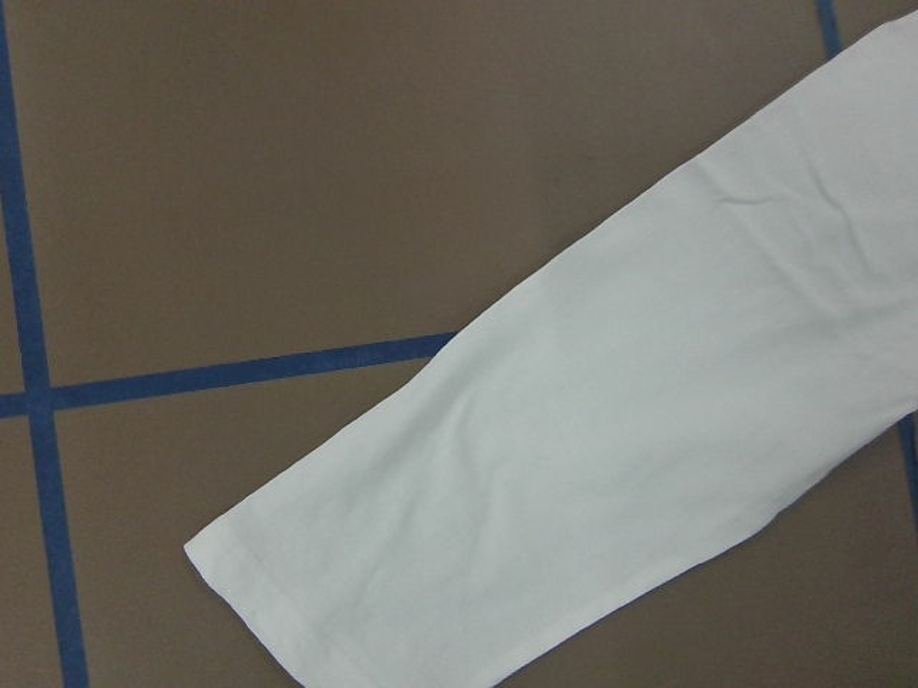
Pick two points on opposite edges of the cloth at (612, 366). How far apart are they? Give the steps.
Actual span ≈ 15.9 cm
Edge pixels: (541, 270), (741, 539)
Span in pixels = √((741 - 541)² + (539 - 270)²) = 335 px
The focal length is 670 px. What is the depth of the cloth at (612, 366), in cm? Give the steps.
Depth = focal length · actual span / span in pixels = 670 · 15.9 / 335 = 31.8 cm
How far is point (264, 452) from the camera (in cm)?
29.1
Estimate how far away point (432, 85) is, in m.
0.31
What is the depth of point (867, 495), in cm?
33.1
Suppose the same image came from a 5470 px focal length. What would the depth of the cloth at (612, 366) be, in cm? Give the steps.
Depth = focal length · actual span / span in pixels = 5470 · 15.9 / 335 = 259.6 cm
